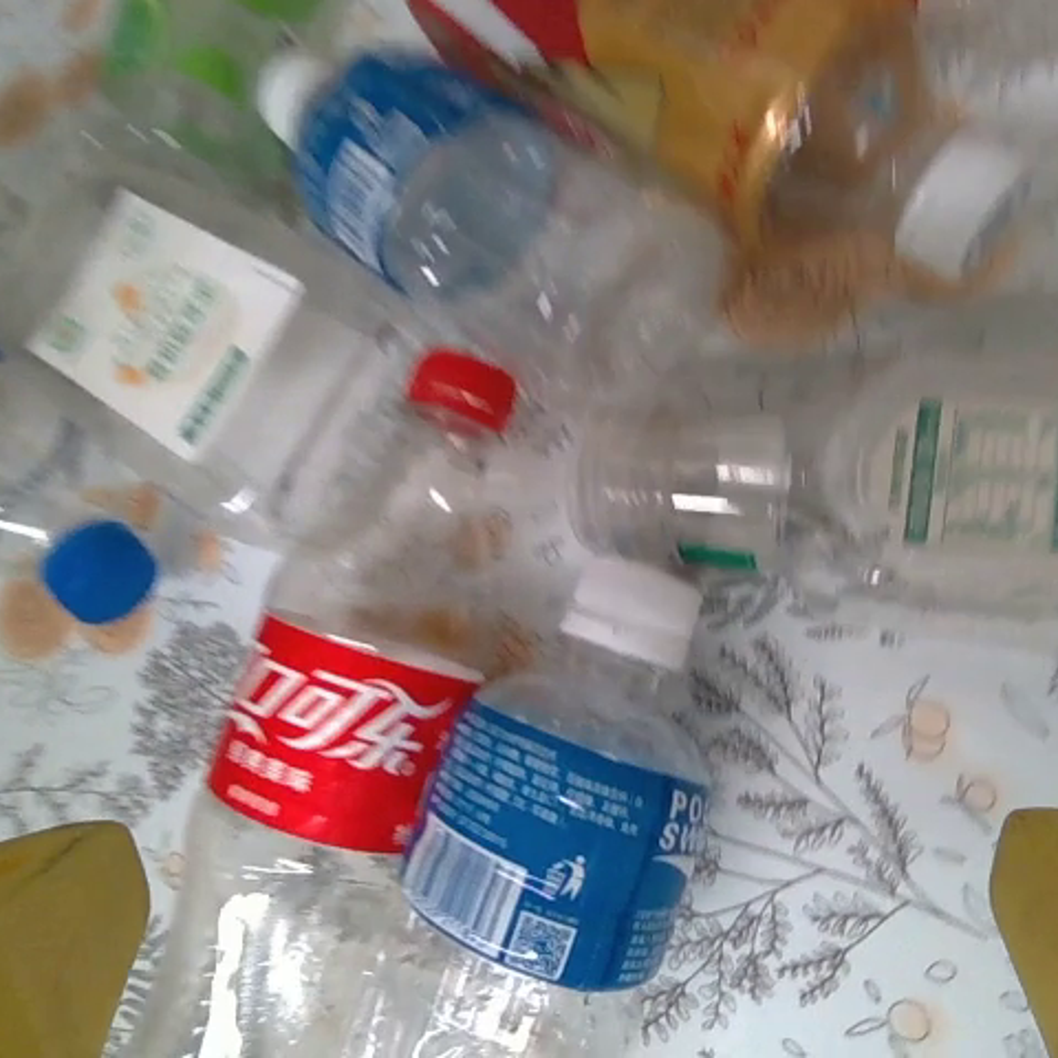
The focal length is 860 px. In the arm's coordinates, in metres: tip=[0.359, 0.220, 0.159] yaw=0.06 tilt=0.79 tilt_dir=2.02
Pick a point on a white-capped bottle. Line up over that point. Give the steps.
White-capped bottle: at (556, 849)
Going straight down, the gripper lands at: (759, 806)
Error right in the picture ≈ -0.031 m
Error up in the picture ≈ -0.006 m
Picture right, in the arm's axes = (cos(yaw), sin(yaw)) = (cos(0.06), sin(0.06)) = (0.998, 0.060)
Picture up, in the arm's axes = (-sin(yaw), cos(yaw)) = (-0.060, 0.998)
Move = error right × picture right + error up × picture up = -0.031 × (0.998, 0.060) + (-0.006) × (-0.060, 0.998) = (-0.031, -0.008) m
New position = tip + move = (0.359, 0.220) + (-0.031, -0.008) = (0.328, 0.212) m
Distance to move = √((-0.031)² + (-0.008)²) = 0.032 m
Already lined up (within 0.02 m)? 0.032 ≥ 0.02, so no
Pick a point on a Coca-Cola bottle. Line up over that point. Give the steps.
Coca-Cola bottle: at (342, 739)
Going straight down, the gripper lands at: (759, 806)
Error right in the picture ≈ -0.085 m
Error up in the picture ≈ 0.017 m
Picture right, in the arm's axes = (cos(yaw), sin(yaw)) = (cos(0.06), sin(0.06)) = (0.998, 0.060)
Picture up, in the arm's axes = (-sin(yaw), cos(yaw)) = (-0.060, 0.998)
Move = error right × picture right + error up × picture up = -0.085 × (0.998, 0.060) + 0.017 × (-0.060, 0.998) = (-0.086, 0.012) m
New position = tip + move = (0.359, 0.220) + (-0.086, 0.012) = (0.273, 0.232) m
Distance to move = √((-0.086)² + 0.012²) = 0.087 m
Already lined up (within 0.02 m)? 0.087 ≥ 0.02, so no
